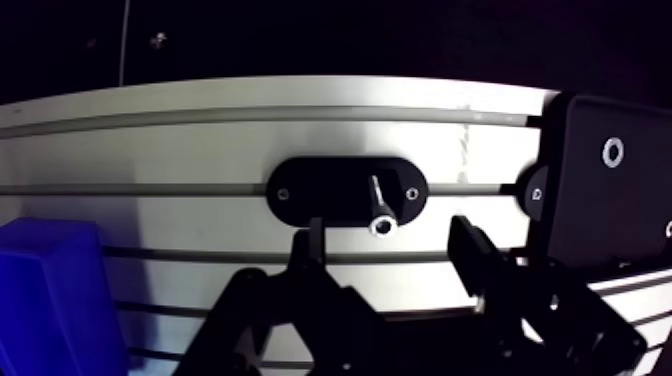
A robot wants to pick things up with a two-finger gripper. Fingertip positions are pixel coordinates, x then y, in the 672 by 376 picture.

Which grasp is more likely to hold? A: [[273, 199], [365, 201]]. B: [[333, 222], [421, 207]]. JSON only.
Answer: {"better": "B", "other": "too_narrow"}

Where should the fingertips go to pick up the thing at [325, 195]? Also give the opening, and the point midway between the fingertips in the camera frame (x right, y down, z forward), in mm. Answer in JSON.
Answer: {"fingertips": [[326, 218], [425, 214]], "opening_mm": 61, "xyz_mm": [34, 15, 231]}

